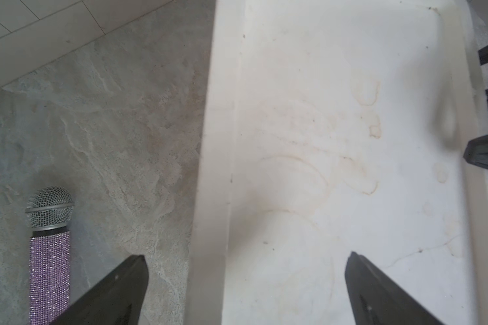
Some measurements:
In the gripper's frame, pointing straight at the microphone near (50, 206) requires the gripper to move down.
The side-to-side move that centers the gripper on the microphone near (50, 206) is 25cm left.
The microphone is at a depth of 28cm.
